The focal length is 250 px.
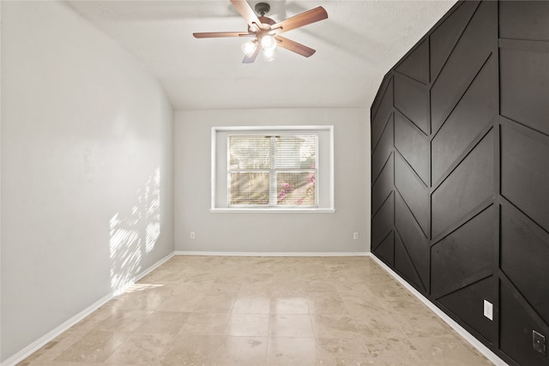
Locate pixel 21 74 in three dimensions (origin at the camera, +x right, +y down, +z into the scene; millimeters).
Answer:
(-1768, -760, 1750)

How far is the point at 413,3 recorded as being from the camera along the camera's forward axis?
85.5 inches

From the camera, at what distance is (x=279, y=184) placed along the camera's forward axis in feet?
15.2

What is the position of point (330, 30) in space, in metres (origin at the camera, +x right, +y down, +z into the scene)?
(0.57, -1.56, 2.56)

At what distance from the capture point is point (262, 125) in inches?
171

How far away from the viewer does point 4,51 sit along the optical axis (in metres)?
1.65

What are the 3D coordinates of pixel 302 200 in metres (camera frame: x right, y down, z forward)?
(0.51, 0.32, 4.61)

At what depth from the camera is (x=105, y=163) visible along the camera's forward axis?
2.58 m

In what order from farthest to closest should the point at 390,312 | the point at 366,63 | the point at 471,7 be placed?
the point at 366,63 → the point at 390,312 → the point at 471,7

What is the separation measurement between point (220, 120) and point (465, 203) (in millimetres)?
3619

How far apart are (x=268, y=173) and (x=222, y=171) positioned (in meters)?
0.85

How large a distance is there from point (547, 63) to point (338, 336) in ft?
7.26

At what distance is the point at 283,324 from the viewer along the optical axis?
2166 mm

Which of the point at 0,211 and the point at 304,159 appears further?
the point at 304,159

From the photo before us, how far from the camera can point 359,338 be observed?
1.97 meters

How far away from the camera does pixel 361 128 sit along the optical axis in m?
4.27

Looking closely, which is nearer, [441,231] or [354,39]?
[441,231]

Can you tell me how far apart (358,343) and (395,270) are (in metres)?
1.66

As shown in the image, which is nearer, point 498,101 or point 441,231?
point 498,101

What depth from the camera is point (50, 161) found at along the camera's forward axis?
6.46 feet

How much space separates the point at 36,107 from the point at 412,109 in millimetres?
3460

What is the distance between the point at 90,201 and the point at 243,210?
2314 mm

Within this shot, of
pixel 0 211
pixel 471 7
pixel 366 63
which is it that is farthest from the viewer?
pixel 366 63
